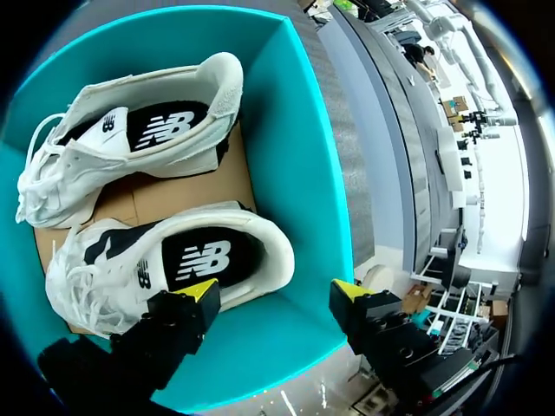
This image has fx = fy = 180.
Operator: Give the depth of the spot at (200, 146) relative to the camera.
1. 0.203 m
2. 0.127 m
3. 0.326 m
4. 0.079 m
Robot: 2. 0.127 m
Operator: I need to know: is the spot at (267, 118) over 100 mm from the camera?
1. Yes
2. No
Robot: 1. Yes
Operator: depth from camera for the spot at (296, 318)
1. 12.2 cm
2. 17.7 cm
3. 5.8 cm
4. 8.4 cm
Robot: 2. 17.7 cm
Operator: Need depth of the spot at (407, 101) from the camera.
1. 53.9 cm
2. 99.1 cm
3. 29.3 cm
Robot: 1. 53.9 cm
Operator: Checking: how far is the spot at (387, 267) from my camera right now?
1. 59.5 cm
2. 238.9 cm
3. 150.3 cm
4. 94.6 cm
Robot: 4. 94.6 cm
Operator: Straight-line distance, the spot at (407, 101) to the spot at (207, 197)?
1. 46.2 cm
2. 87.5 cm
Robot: 2. 87.5 cm
